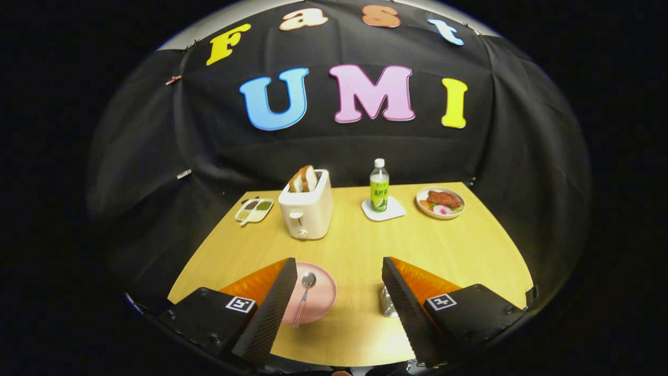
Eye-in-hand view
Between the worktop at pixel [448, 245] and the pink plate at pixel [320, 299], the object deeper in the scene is the worktop.
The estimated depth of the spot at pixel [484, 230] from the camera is forty centimetres.
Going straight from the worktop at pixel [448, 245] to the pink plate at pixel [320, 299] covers thirty-eight centimetres.
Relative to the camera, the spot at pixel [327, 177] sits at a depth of fifty-eight centimetres.
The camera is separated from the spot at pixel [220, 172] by eighty-six centimetres.
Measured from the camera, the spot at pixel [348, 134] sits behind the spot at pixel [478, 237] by thirty-two centimetres.
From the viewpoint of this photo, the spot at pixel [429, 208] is fifty-five centimetres away.
